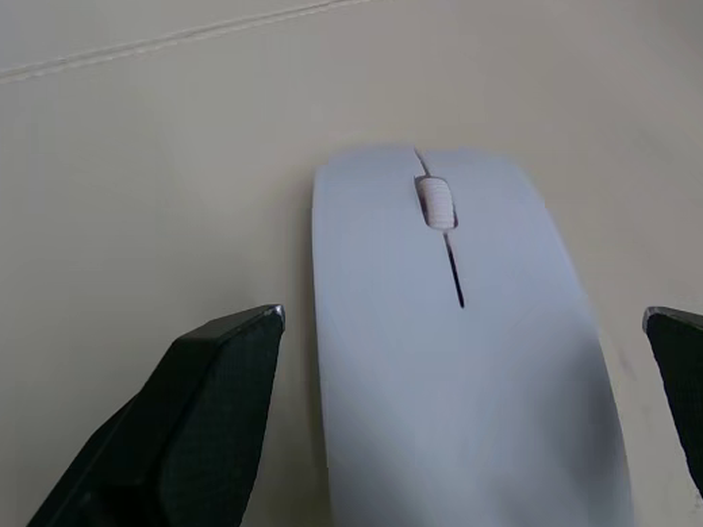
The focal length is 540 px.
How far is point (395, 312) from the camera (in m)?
0.10
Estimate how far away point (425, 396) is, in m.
0.09
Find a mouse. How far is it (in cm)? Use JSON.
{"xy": [479, 483], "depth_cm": 8.3}
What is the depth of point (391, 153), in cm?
13.7
